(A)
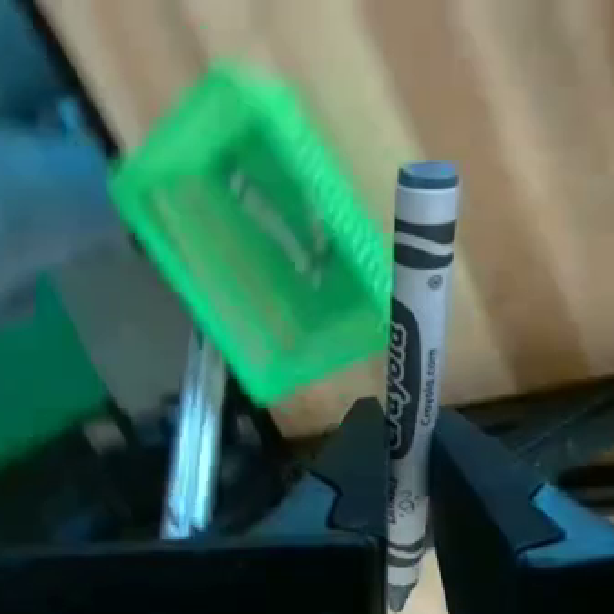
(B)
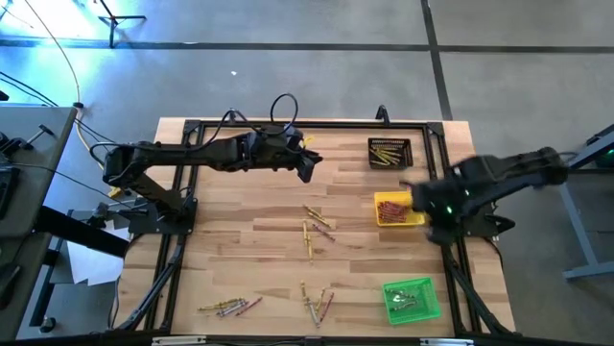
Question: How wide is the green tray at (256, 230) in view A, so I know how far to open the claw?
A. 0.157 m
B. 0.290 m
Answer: A. 0.157 m

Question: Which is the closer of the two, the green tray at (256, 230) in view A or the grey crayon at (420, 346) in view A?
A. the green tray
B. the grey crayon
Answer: B. the grey crayon

